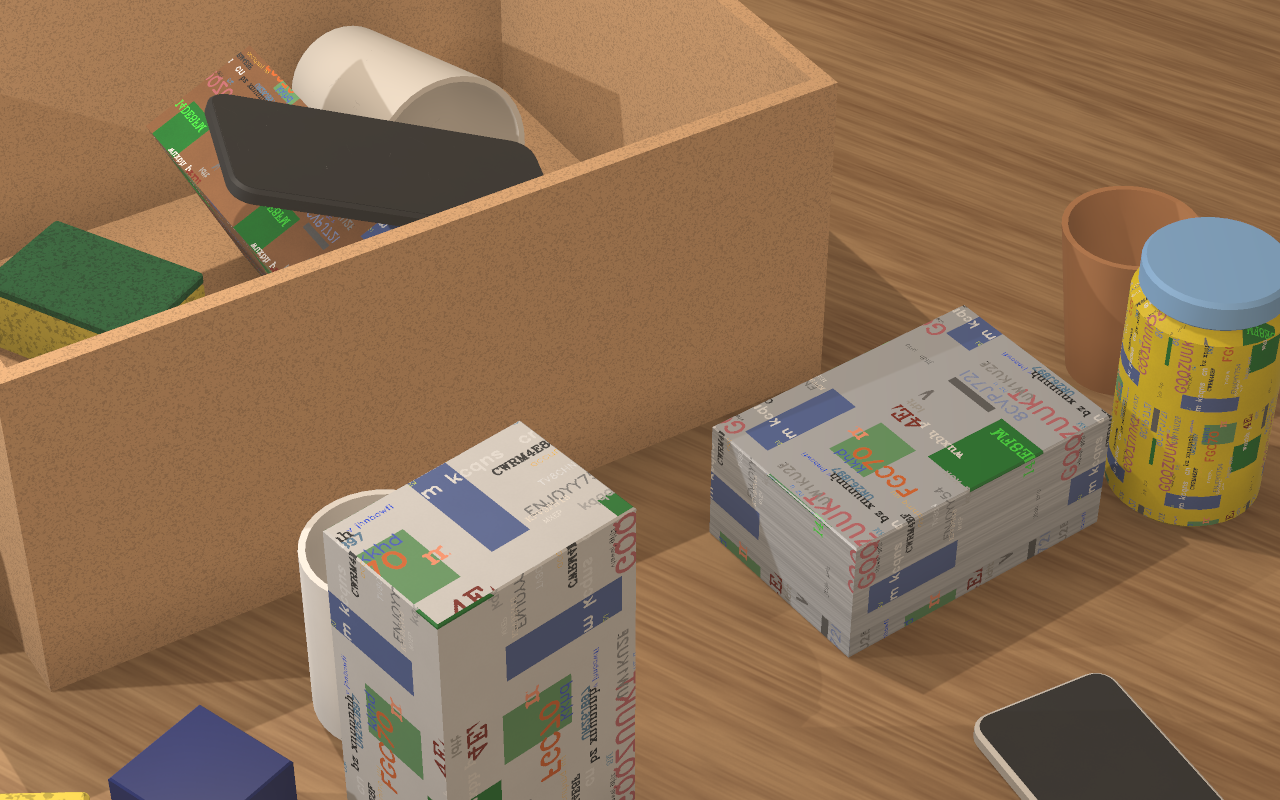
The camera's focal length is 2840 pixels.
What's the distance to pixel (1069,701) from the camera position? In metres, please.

1.20 meters

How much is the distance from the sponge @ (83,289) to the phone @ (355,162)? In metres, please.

0.17 meters

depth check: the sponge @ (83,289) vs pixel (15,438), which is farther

the sponge @ (83,289)

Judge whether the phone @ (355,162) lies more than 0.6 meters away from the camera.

yep

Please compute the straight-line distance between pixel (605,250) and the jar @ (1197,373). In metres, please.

0.26 meters

